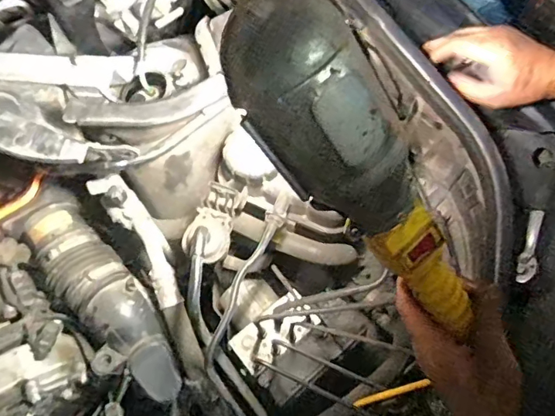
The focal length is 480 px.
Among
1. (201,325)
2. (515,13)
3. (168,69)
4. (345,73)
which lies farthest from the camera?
(515,13)

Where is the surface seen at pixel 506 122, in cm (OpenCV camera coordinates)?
(27.2, -10.1, 56.9)

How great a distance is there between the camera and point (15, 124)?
1.547ft

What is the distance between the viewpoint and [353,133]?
0.269m

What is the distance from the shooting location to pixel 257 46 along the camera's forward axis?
0.814 ft

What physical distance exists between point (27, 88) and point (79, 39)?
11.8 cm

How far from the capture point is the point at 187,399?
23.70 inches

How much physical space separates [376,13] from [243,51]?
0.353 meters

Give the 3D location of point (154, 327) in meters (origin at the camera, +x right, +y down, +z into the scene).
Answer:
(-0.140, 0.136, 0.551)

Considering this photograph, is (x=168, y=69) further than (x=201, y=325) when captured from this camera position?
Yes

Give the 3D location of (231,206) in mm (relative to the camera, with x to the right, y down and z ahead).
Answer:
(-50, -2, 528)

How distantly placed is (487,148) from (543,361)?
22.4 centimetres

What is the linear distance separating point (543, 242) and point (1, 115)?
576mm

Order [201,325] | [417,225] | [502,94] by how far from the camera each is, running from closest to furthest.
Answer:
[417,225]
[201,325]
[502,94]

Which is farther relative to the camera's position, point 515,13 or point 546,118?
point 515,13

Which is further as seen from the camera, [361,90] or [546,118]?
[546,118]

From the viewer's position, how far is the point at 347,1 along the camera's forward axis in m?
0.563

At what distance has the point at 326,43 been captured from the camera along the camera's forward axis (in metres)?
0.252

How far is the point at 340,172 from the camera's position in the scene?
282 mm

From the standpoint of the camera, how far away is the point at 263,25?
24.9 cm

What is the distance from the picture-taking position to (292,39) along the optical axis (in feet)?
0.810

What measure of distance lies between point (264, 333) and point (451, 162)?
1.003ft

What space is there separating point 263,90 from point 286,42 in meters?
0.027
